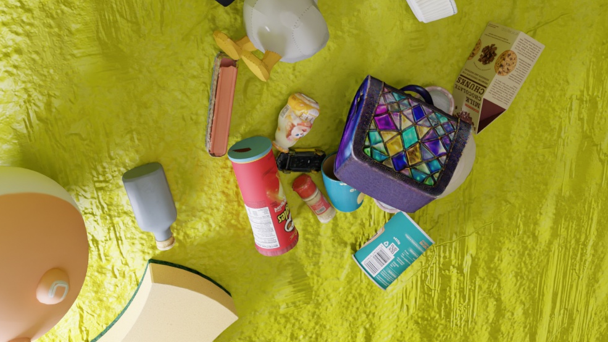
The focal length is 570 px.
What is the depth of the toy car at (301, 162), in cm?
107.9
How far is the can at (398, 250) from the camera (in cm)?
118.8
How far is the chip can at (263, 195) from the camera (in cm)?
105.2
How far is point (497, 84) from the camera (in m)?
1.075
